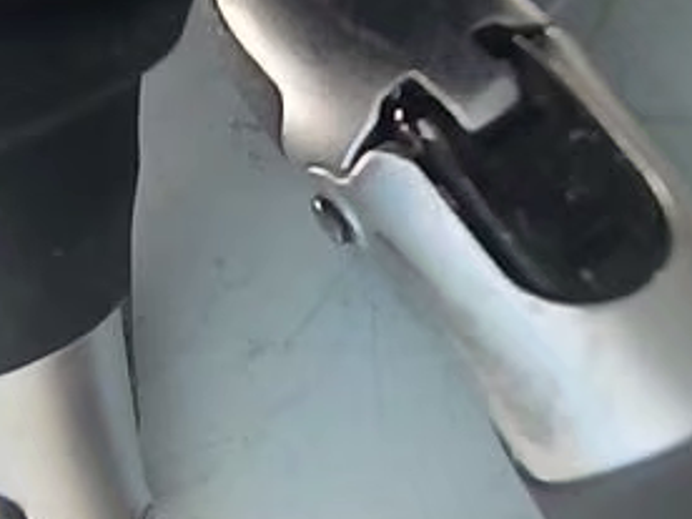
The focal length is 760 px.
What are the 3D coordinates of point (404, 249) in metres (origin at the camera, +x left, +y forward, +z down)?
(-0.005, 0.071, -0.001)

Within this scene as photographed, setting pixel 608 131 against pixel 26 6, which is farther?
pixel 608 131

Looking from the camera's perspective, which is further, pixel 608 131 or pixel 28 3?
pixel 608 131

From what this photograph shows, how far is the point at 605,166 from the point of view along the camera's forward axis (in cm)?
6.9

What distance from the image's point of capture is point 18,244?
56 millimetres

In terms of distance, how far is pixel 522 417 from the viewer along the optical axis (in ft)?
0.24

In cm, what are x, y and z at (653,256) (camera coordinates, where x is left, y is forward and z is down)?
(-2.4, 6.9, 0.0)

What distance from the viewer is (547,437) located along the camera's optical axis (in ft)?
0.24

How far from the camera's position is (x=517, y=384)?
7.2 centimetres

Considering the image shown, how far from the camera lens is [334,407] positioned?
0.08 meters

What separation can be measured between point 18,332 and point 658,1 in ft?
0.27

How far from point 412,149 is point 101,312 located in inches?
1.18

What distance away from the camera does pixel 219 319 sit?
0.262 feet

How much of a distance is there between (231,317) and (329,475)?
0.068 ft

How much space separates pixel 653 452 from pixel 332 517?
3.3 centimetres

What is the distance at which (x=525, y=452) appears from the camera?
7.6cm

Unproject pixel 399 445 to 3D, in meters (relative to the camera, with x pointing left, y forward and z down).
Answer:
(-0.006, 0.085, 0.020)

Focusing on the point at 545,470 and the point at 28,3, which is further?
the point at 545,470

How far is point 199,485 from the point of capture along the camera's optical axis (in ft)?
0.27

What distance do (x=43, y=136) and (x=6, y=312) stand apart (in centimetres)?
1.5
